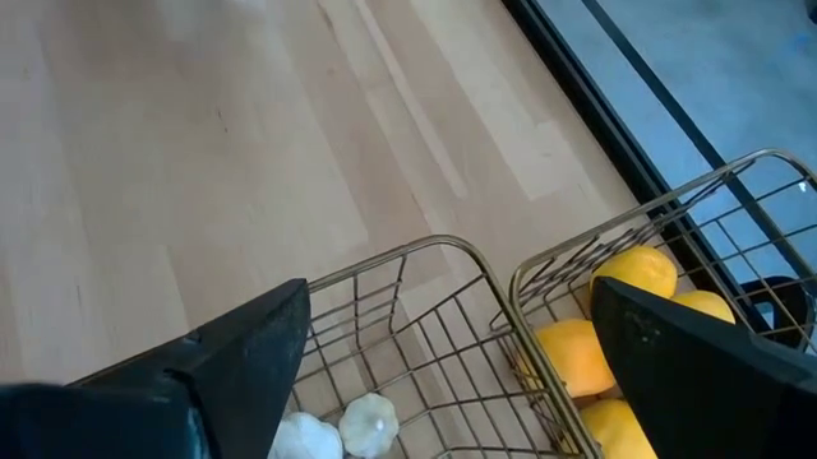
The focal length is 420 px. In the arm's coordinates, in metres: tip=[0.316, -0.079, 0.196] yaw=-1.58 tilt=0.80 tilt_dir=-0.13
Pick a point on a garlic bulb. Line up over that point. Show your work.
Garlic bulb: at (370, 425)
Spot straight below the gripper: (384, 374)
Offset right in the image ≈ -0.010 m
Offset up in the image ≈ -0.032 m
Image right, in the arm's axes = (cos(yaw), sin(yaw)) = (cos(-1.58), sin(-1.58)) = (-0.009, -1.000)
Image up, in the arm's axes = (-sin(yaw), cos(yaw)) = (1.000, -0.009)
Move = offset right × image right + offset up × image up = -0.010 × (-0.009, -1.000) + (-0.032) × (1.000, -0.009) = (-0.032, 0.010) m
Goal = tip + move = (0.316, -0.079) + (-0.032, 0.010) = (0.284, -0.069) m
Length of the move = √((-0.032)² + 0.010²) = 0.034 m
Lined up before moving (within 0.02 m)? 0.034 ≥ 0.02, so no
